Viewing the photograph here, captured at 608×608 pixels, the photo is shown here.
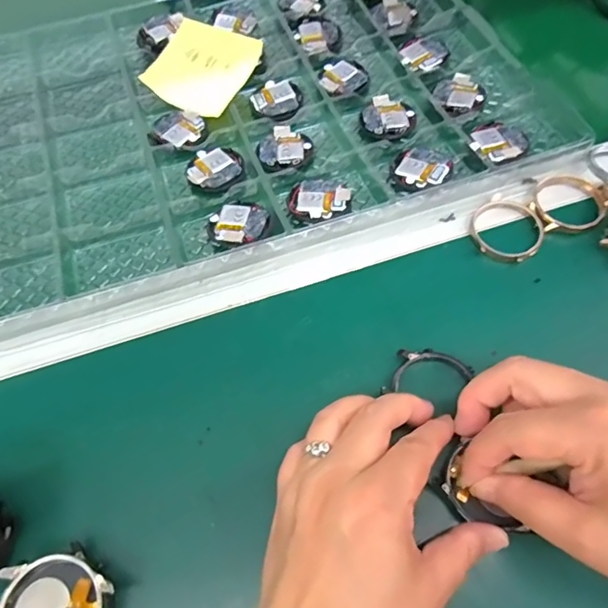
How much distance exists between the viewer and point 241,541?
0.782ft

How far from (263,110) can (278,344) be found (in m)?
0.205

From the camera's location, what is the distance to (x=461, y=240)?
1.057 ft

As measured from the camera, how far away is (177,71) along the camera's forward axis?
40.4 centimetres

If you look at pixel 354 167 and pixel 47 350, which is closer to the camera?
pixel 47 350

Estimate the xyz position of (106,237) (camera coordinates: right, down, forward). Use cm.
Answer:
(-13.4, -4.5, 33.7)

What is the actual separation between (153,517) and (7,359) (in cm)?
13.0

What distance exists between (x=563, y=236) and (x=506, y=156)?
6.9 centimetres

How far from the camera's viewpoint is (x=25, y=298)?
1.014 feet

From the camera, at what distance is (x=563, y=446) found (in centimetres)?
19.5

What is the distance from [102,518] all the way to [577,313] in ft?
0.962

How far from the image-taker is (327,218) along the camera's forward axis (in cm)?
33.1

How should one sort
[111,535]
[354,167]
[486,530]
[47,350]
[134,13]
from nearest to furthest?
1. [486,530]
2. [111,535]
3. [47,350]
4. [354,167]
5. [134,13]

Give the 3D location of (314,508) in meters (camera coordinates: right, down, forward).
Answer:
(0.005, 0.086, 0.203)

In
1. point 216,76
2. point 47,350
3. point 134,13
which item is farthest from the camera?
point 134,13

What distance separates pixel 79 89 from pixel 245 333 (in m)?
0.282

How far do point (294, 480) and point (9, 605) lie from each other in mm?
141

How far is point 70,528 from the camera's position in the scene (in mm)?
246

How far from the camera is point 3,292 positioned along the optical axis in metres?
0.314

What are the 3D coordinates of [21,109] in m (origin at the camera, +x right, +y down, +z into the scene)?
(-0.232, -0.159, 0.411)

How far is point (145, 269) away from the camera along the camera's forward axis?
31.8 cm

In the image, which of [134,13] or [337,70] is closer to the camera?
[337,70]

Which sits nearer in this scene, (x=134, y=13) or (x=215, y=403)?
(x=215, y=403)
